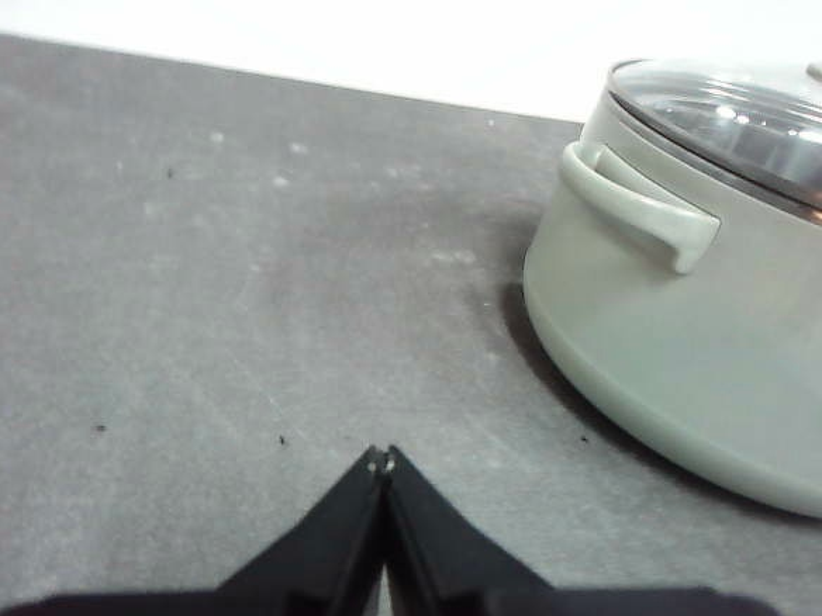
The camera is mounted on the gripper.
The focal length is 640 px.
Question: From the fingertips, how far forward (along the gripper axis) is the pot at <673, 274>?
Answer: 0.131 metres

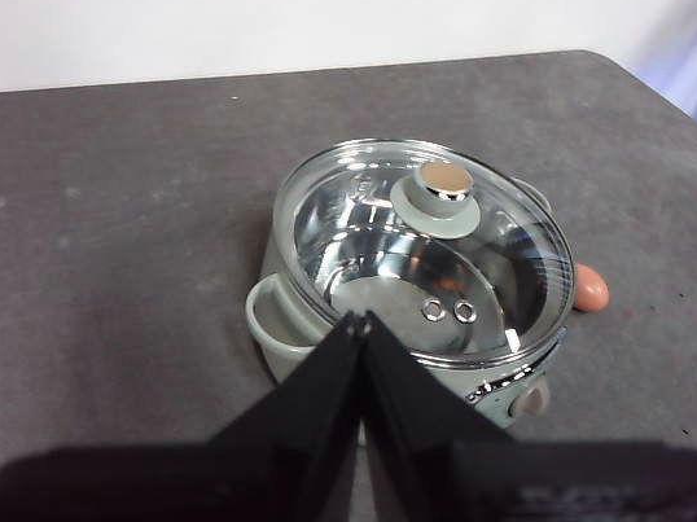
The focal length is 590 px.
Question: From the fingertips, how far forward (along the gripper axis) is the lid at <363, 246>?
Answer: 0.390 metres

